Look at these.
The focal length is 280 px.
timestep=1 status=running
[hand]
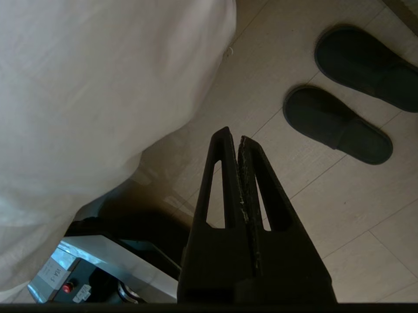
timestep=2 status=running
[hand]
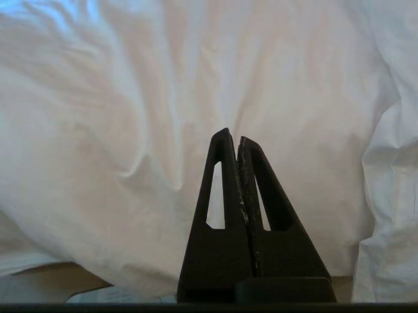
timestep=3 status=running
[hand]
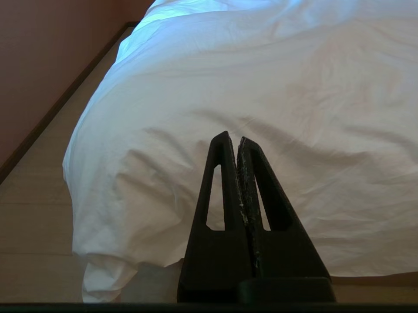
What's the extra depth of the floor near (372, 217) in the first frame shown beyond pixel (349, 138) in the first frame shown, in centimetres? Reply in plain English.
10.5 centimetres more distance.

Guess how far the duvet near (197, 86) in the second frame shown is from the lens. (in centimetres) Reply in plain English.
The duvet near (197, 86) in the second frame shown sits about 42.3 centimetres away.

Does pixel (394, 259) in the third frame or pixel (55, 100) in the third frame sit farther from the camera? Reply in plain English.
Looks like pixel (55, 100) in the third frame.

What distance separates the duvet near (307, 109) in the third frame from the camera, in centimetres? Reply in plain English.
Roughly 37.6 centimetres from the viewpoint.

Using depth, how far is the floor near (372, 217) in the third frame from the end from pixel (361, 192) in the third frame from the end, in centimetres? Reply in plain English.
~8.9 centimetres

